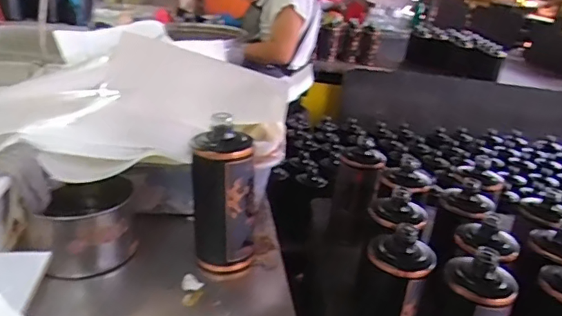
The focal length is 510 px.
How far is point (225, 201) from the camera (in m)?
0.60
